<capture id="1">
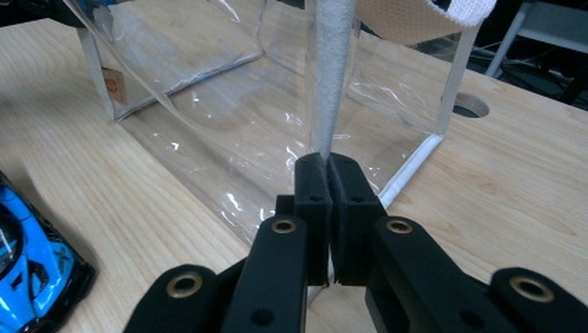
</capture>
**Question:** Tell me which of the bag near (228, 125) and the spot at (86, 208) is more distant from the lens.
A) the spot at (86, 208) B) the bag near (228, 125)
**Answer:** B

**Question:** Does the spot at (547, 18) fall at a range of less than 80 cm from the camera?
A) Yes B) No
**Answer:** B

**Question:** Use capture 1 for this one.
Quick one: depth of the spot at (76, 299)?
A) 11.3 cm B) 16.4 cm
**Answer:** B

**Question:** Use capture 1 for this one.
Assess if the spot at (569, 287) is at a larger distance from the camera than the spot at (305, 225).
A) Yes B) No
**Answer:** A

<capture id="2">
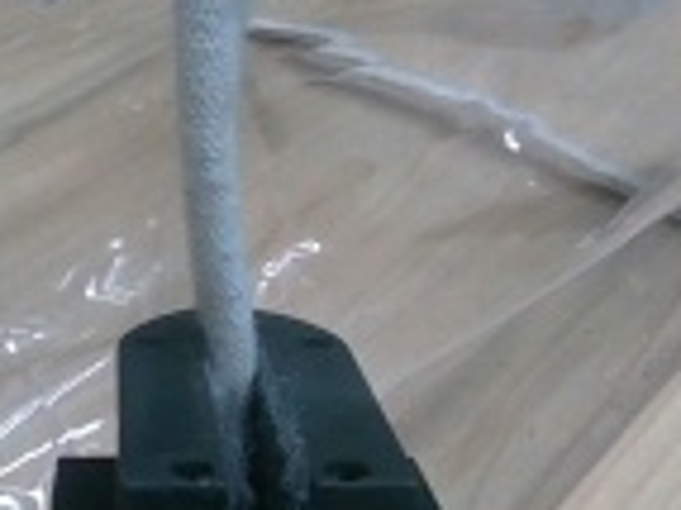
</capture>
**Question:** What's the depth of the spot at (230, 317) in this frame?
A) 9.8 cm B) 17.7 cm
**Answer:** A

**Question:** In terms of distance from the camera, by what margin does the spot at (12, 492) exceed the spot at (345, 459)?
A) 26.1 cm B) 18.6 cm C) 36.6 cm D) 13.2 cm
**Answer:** D

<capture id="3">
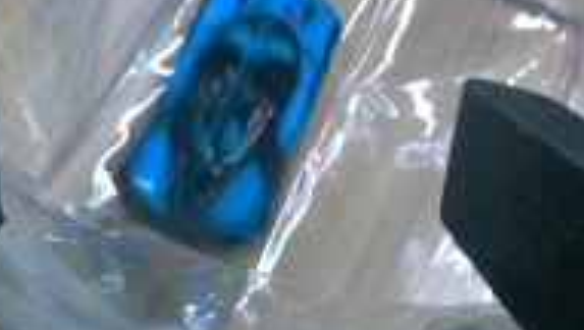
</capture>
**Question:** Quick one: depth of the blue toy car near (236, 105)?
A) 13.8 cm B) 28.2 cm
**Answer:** B

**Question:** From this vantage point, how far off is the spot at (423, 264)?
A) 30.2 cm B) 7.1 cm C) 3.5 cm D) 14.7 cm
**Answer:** A

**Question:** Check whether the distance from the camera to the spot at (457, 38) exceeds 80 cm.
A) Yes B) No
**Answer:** B

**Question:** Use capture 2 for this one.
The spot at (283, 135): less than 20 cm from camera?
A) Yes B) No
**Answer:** B

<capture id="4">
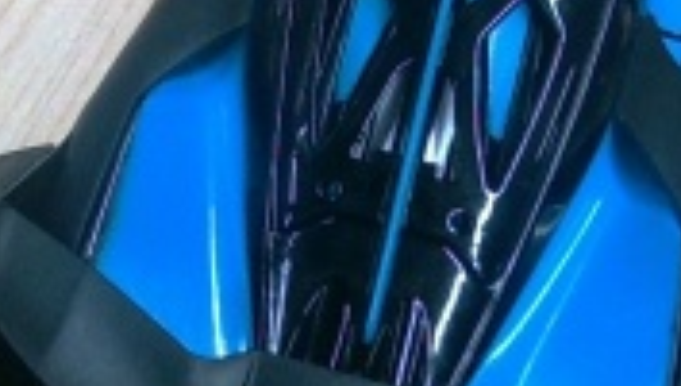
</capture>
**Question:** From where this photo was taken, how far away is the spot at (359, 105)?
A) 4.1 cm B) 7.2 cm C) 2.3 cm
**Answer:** B

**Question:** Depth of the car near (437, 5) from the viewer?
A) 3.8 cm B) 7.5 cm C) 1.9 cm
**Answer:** B

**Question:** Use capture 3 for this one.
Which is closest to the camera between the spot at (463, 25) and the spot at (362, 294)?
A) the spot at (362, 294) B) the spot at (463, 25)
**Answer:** A

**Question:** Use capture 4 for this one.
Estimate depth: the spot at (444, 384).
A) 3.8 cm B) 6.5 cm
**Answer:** B

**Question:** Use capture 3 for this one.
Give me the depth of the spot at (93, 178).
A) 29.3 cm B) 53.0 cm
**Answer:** A

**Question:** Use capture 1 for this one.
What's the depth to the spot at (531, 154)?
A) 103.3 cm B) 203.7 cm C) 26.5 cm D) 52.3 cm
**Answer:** C

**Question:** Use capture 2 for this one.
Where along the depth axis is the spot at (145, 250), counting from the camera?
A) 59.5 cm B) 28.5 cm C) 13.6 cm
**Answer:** B

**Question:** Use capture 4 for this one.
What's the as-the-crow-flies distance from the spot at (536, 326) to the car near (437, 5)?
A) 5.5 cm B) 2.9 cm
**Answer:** B

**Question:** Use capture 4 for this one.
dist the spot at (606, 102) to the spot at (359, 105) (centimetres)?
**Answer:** 2.2 cm

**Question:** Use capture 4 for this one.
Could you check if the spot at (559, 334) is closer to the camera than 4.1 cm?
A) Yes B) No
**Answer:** B

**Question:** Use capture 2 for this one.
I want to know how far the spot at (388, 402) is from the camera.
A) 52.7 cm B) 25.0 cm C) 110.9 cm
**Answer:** B

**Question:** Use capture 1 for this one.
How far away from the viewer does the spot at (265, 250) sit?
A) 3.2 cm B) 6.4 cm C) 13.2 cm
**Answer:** B

